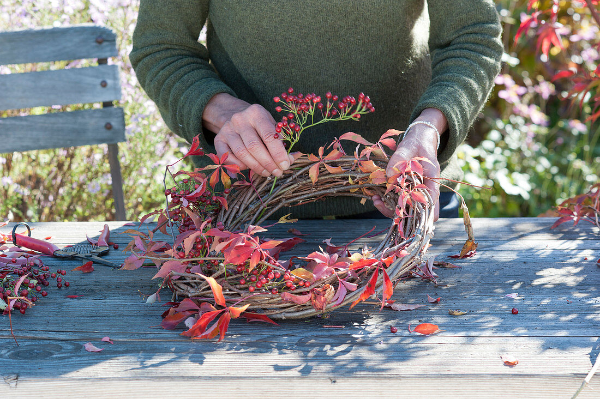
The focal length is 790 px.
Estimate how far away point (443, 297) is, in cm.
101.4
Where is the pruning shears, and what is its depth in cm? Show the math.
Pixel: (64, 252)
Edge pixels: (12, 236), (118, 265)
Size in the image = √((118 - 12)² + (265 - 236)²) = 110 px
True size ≈ 15.9 cm
Distance = focal length × true size / size in the image = 790 × 15.9 / 110 = 114.2 cm
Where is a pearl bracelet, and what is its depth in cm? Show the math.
Pixel: (425, 124)
Edge pixels: (408, 125), (439, 134)
Size in the image = √((439 - 408)² + (134 - 125)²) = 32 px
True size ≈ 4.4 cm
Distance = focal length × true size / size in the image = 790 × 4.4 / 32 = 108.6 cm
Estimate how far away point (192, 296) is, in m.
0.944
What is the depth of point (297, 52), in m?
1.260
